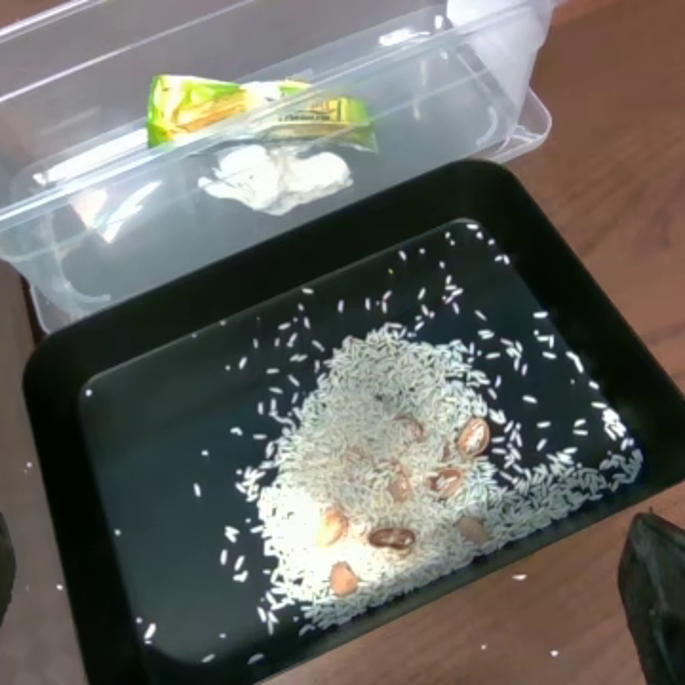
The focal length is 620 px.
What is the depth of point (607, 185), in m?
0.347
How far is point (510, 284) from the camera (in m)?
0.327
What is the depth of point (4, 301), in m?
0.366
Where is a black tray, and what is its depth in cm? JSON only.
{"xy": [126, 434], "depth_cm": 32.0}
